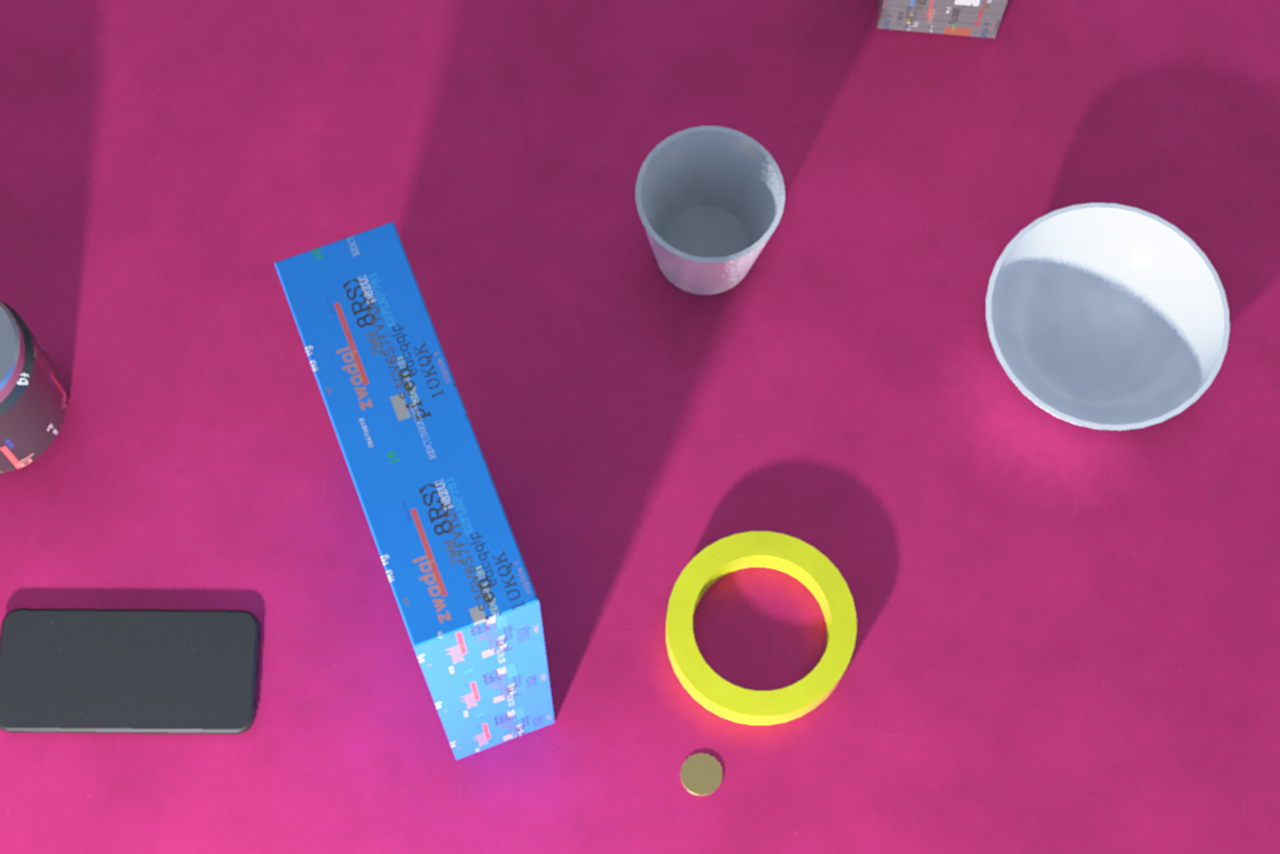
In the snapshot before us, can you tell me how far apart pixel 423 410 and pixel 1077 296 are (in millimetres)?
476

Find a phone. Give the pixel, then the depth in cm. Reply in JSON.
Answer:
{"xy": [128, 671], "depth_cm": 122.3}

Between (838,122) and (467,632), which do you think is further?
(838,122)

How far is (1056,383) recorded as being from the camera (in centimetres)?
128.6

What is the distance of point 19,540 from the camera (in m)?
1.254

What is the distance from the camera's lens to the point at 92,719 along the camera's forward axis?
1214 mm

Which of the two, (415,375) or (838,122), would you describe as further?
(838,122)

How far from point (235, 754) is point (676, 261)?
36.3cm

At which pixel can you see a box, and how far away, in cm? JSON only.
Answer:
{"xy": [423, 487], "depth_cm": 97.8}

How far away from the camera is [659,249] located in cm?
124.5

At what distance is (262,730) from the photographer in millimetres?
1222

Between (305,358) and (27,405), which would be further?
(305,358)

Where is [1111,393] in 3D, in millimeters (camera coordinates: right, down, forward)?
(271, -19, 1284)

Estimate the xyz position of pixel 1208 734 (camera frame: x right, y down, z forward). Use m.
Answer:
(0.312, 0.169, 1.227)

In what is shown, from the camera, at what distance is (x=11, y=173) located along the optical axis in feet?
4.347

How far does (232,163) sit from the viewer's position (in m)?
1.329

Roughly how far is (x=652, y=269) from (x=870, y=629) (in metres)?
0.247

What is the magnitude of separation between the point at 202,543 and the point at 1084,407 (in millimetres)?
505

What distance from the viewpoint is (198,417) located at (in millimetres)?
1278
